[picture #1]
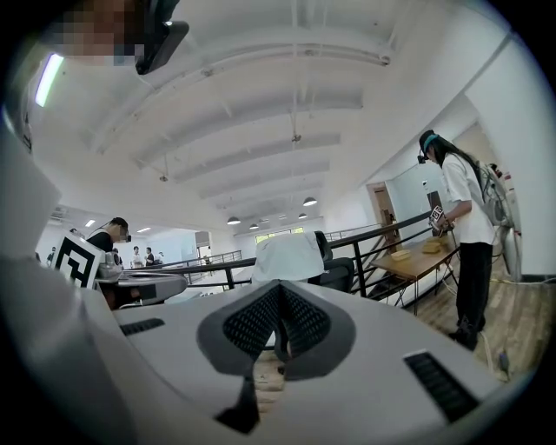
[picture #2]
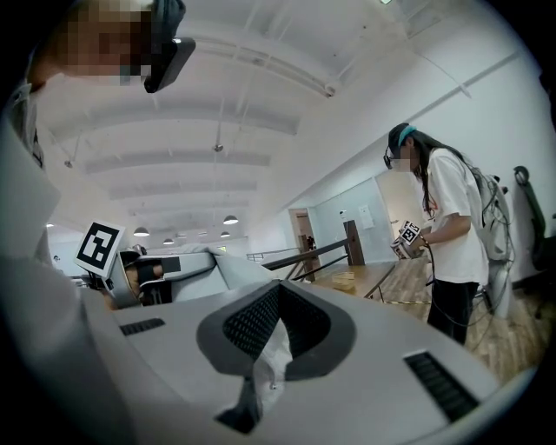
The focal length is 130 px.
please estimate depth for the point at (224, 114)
Relative to the camera, the point at (224, 114) sits at a depth of 6.8 ft.
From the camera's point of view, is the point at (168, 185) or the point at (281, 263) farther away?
Of the point at (281, 263) and the point at (168, 185), the one farther from the camera is the point at (168, 185).
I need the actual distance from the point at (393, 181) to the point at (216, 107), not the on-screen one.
The point at (216, 107) lies at a distance from the point at (393, 181) of about 14.8 ft.
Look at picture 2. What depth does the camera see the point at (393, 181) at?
The photo places the point at (393, 181) at a depth of 9.2 ft.
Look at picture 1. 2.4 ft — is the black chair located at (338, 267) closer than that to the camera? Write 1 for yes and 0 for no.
1
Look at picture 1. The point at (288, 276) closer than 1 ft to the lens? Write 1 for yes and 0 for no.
0
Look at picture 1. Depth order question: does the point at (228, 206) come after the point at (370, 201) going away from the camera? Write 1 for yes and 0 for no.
1
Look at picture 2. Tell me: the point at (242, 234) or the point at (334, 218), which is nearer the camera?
In the comparison between the point at (242, 234) and the point at (334, 218), the closer to the camera is the point at (334, 218).
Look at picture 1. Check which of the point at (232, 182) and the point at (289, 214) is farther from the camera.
Ranking the point at (232, 182) and the point at (289, 214) by depth, the farther comes out as the point at (289, 214).
